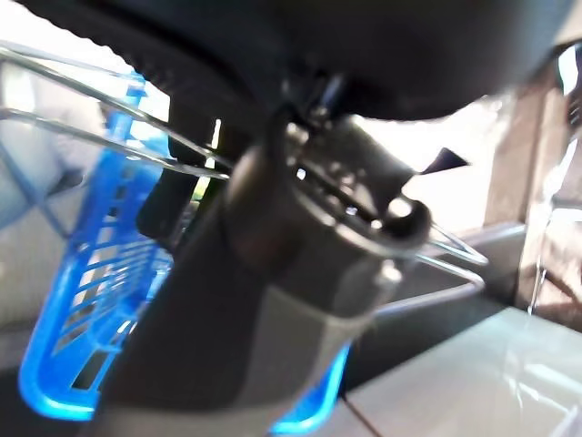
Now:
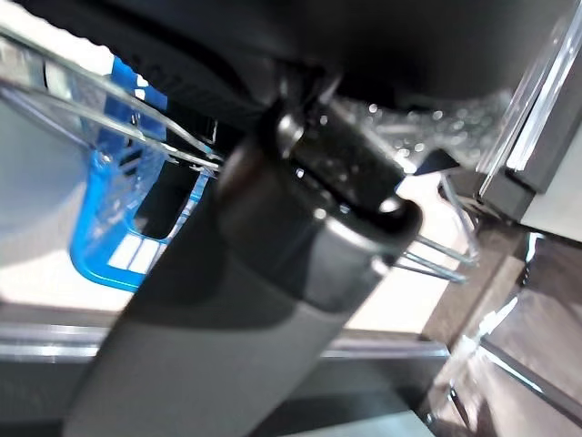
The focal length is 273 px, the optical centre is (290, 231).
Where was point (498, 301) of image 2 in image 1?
[556, 152]
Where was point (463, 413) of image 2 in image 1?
[563, 287]
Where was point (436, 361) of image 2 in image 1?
[514, 242]
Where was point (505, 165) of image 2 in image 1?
out of view
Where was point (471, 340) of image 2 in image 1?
[543, 205]
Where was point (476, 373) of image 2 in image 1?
[560, 240]
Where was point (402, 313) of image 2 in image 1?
[455, 208]
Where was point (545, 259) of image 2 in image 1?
out of view
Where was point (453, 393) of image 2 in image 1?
[544, 272]
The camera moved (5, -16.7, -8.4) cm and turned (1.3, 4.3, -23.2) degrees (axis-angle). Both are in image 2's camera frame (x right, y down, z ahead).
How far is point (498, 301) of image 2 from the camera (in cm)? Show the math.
In image 1: (556, 152)
Lens distortion: small
Without the rotation = (556, 152) rotated by (-1.3, -4.3, 23.2) degrees = (526, 263)
Parallax in y = 263 - 301 = -38 px
Pixels from centre = 263 - 231 = 32 px
Depth = (focal length · move down - pixels from centre · move ahead) / parallax = (273 · (-16.7) - 32 · (-8.4)) / (-38) = (-4559.1 - (-268.8)) / (-38) = -4290.3 / (-38) = 112.9 cm
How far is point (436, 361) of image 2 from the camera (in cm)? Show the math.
In image 1: (514, 242)
Lens distortion: small
Without the rotation = (514, 242) rotated by (-1.3, -4.3, 23.2) degrees = (461, 326)
Parallax in y = 326 - 361 = -35 px
Pixels from centre = 326 - 231 = 95 px
Depth = (focal length · move down - pixels from centre · move ahead) / parallax = (273 · (-16.7) - 95 · (-8.4)) / (-35) = (-4559.1 - (-798)) / (-35) = -3761.1 / (-35) = 107.5 cm
